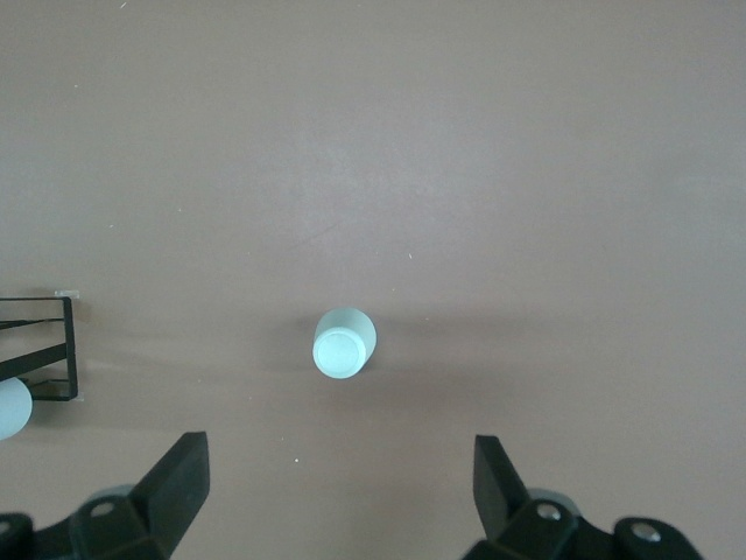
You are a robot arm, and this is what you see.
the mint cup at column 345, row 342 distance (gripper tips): 31.2 cm
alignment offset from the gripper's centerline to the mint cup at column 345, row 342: left 1.8 cm, then down 4.0 cm
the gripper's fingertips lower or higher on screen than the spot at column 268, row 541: higher
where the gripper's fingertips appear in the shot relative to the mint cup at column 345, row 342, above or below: below
